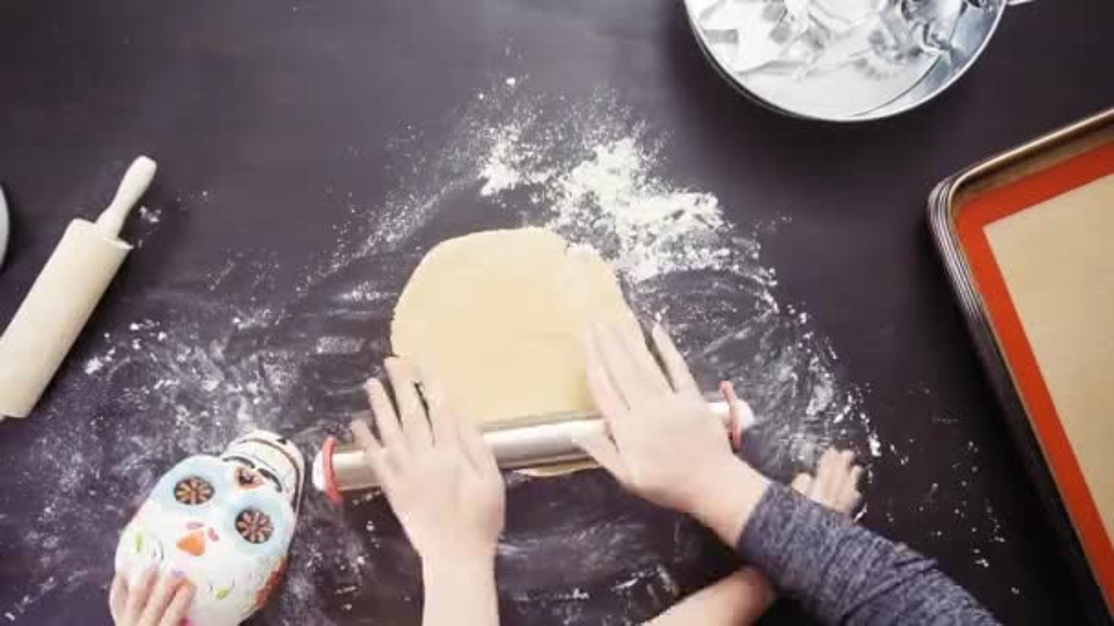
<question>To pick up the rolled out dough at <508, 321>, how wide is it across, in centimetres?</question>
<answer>21.5 centimetres</answer>
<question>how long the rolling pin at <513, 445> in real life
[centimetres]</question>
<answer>37.7 centimetres</answer>
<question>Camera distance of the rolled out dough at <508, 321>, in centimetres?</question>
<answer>129.7 centimetres</answer>
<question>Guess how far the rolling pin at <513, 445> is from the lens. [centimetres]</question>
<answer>123.2 centimetres</answer>
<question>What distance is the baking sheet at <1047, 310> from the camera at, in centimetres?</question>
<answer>132.2 centimetres</answer>
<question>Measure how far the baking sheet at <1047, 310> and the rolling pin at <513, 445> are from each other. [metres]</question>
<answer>0.507 metres</answer>
